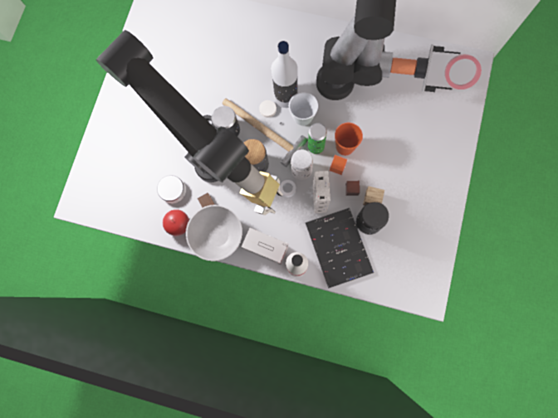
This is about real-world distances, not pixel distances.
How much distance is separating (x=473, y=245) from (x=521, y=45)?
100.1 cm

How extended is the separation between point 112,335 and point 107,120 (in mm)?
712

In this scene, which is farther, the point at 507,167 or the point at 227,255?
the point at 507,167

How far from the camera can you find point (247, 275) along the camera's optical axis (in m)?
1.953

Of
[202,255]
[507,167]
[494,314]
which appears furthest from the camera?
[507,167]

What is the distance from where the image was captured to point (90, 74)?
7.158 feet

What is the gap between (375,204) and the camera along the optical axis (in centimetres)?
125.8

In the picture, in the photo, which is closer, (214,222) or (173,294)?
(214,222)

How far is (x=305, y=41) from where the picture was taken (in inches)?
59.11

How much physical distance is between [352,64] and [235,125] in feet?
1.279

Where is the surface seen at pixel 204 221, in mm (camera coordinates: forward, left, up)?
(1370, 229, -37)

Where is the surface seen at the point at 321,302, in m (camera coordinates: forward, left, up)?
(1.918, -0.183, -0.401)

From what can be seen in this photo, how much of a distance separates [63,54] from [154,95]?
1674mm

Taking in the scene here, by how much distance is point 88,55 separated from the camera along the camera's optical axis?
2204 mm

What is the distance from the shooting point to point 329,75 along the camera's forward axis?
52.00 inches

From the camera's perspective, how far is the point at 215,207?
1.342 m

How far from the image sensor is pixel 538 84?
2.080 meters
